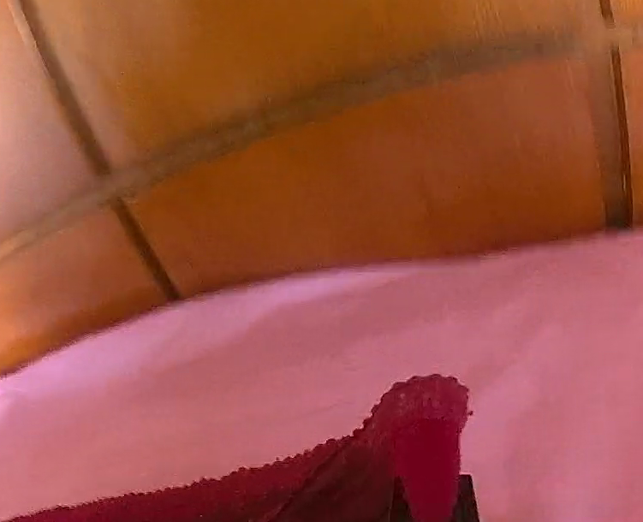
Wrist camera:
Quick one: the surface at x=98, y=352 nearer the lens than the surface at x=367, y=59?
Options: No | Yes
No
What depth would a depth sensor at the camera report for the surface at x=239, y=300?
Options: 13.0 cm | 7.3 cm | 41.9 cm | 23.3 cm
41.9 cm
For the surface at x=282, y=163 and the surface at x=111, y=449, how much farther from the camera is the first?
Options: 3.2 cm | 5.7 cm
5.7 cm
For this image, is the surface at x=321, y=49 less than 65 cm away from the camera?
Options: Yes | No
Yes
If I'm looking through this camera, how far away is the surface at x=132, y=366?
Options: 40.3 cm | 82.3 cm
40.3 cm
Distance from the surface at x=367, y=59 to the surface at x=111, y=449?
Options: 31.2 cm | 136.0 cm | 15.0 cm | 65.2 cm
31.2 cm
